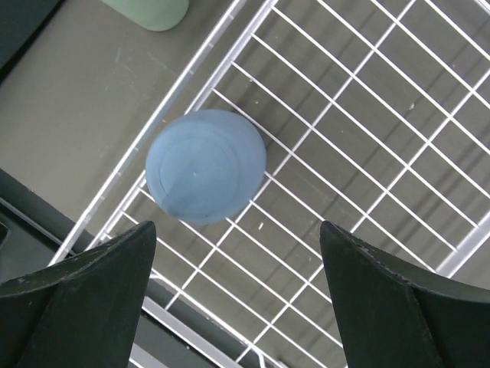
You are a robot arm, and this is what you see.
Query: Were the photo printed and hung upside down on a wall, which of the mint-green tapered plastic cup at <154, 14> or the blue cup at <207, 159> would be seen nearer the ceiling?
Result: The blue cup
Query: Calling sorted(objects, key=lambda o: o.y) on pixel coordinates with y pointing down, which is first, the blue cup at <207, 159> or the mint-green tapered plastic cup at <154, 14>?
Result: The mint-green tapered plastic cup
Query: If a marble started at the mint-green tapered plastic cup at <154, 14> and rolled straight toward the left edge of the photo, would it cross the photo's centre line?
Result: No
Query: If a ripple spread out evenly in all directions from the camera, which object would it pass second, the blue cup at <207, 159> or the mint-green tapered plastic cup at <154, 14>?
Result: The mint-green tapered plastic cup
Query: Is there more horizontal room between the mint-green tapered plastic cup at <154, 14> and the right edge of the photo than between it and the left edge?
Result: Yes
